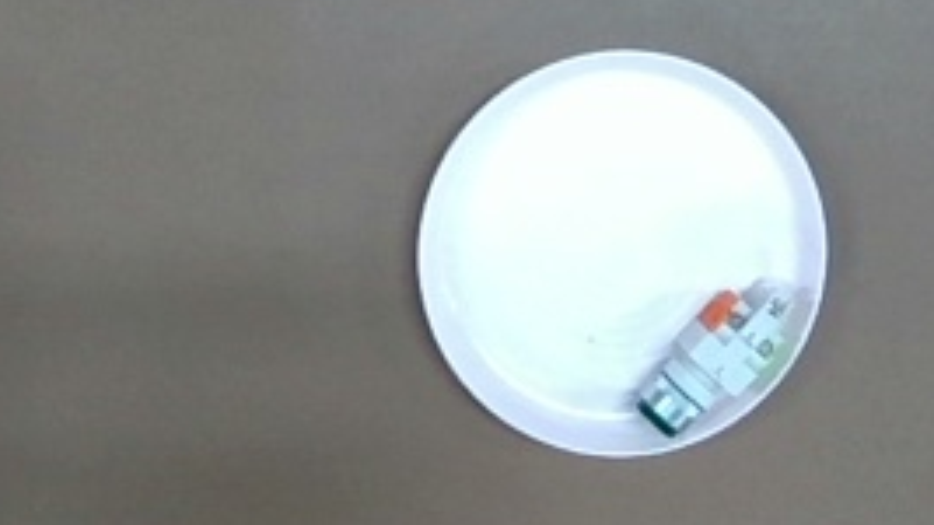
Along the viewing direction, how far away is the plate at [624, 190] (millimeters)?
620 millimeters.

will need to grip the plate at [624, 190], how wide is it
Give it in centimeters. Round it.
19 centimeters.

